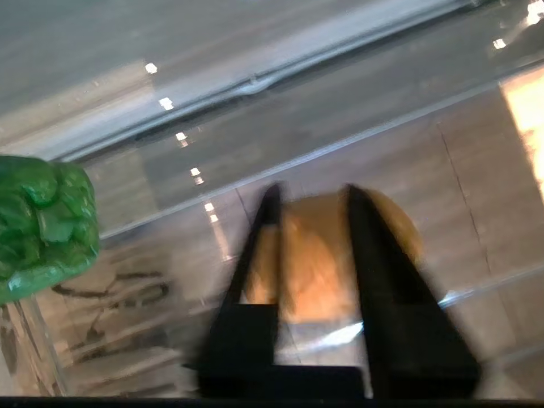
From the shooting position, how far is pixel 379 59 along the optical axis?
0.28m

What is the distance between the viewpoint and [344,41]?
0.797 ft

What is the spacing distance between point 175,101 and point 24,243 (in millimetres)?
128

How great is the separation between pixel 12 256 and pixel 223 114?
0.538ft

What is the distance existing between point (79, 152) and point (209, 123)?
0.311 ft

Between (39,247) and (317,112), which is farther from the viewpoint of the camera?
(317,112)

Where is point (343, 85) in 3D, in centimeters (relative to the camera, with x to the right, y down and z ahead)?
(5.4, -9.0, 27.7)

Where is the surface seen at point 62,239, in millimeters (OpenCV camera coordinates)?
(-107, 18, 189)

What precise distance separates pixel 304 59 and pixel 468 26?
133 millimetres

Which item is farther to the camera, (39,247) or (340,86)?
(340,86)

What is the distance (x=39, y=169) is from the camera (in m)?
0.18

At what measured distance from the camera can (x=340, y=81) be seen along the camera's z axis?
0.28 meters

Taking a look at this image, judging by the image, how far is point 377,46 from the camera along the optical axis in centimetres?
27.5

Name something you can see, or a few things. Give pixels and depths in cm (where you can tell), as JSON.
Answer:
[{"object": "pepper", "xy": [5, 226], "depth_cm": 16.8}, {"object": "potato", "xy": [311, 260]}]

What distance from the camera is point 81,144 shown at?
0.862 feet

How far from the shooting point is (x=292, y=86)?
0.920 feet

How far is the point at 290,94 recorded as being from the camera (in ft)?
0.92
